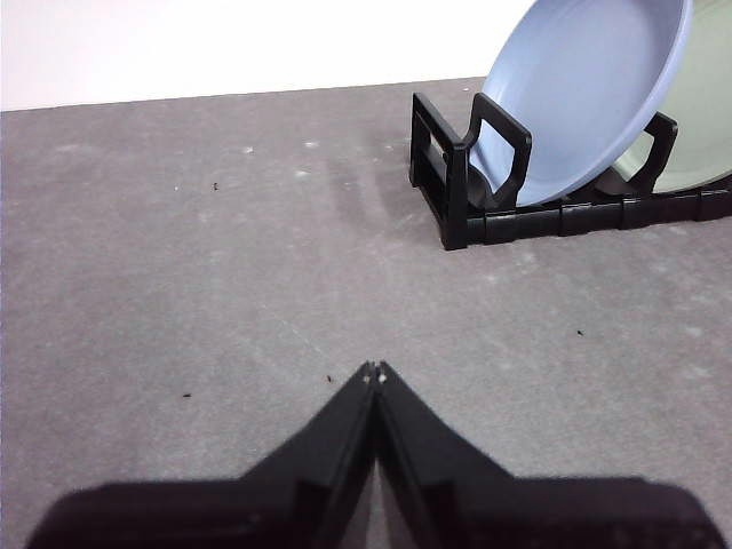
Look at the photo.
i need the depth for the blue plate at (583,92)
Measure in m. A rough figure will do. Answer: 0.38 m or so.
Give me the depth of pixel (6,193). Measure in m. A rough figure will do. Answer: Roughly 0.45 m.
Please determine how far apart the blue plate at (583,92) and pixel (6,193) are. Measure in m. A rough figure will do. Answer: Estimated: 0.48 m.
